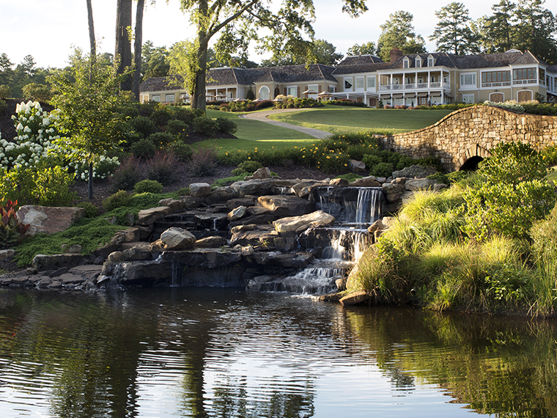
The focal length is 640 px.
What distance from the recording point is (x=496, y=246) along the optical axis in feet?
33.2

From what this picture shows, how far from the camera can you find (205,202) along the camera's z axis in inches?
631

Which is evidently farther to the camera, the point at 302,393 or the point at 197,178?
the point at 197,178

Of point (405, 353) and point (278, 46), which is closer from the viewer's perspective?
point (405, 353)

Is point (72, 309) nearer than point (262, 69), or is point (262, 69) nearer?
point (72, 309)

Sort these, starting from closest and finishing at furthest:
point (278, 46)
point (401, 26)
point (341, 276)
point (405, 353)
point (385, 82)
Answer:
point (405, 353)
point (341, 276)
point (278, 46)
point (385, 82)
point (401, 26)

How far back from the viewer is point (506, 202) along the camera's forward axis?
1074 centimetres

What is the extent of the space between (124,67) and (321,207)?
53.5 feet

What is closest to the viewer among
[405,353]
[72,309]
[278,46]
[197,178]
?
[405,353]

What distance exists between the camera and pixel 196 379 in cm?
619

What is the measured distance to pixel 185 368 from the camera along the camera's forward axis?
6568 mm

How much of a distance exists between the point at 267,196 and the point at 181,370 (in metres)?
9.29

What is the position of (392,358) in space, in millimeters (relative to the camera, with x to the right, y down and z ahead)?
(1241, 1622, 7004)

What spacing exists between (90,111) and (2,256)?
4119 mm

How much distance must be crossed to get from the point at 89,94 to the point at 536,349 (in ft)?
40.0

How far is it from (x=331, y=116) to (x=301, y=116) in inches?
69.5

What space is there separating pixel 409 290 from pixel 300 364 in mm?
4120

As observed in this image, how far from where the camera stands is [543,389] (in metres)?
5.81

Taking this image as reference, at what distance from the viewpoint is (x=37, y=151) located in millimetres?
18894

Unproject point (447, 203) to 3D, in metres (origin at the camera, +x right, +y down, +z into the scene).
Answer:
(3.34, -0.11, 12.71)

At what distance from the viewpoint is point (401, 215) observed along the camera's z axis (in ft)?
41.9

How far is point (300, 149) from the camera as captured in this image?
67.5 ft

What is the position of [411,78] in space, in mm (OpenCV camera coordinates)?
(12959, -12666, 62663)
